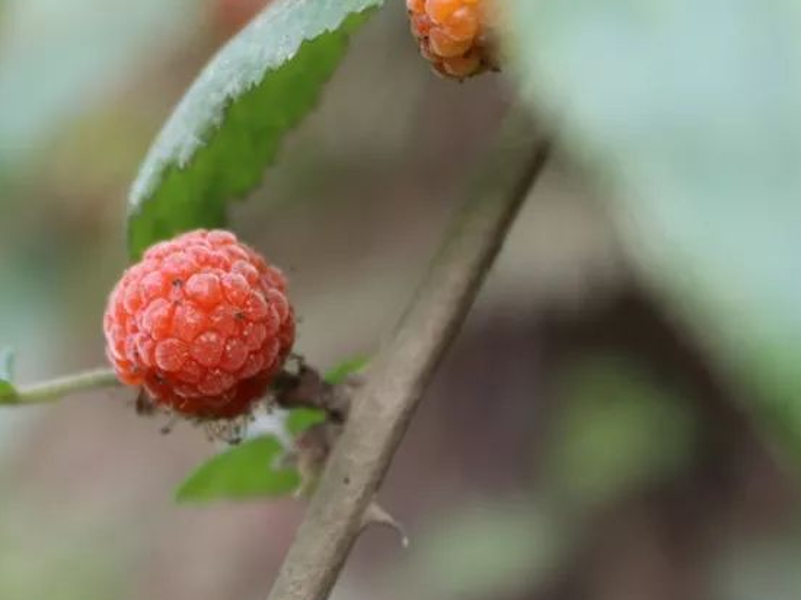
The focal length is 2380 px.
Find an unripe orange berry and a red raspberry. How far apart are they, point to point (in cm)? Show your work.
Unripe orange berry: at (455, 10), depth ≈ 15.3 cm
Red raspberry: at (200, 324), depth ≈ 15.9 cm
Gap in the image plane ≈ 2.6 cm
Depth gap = 15.9 - 15.3 = 0.6 cm
Straight-line distance = √(gap in the image plane² + depth gap²) = √(2.6² + 0.6²) = 2.7 cm
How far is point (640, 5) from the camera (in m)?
0.12
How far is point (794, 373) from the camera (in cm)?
10.8
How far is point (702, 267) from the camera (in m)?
0.11
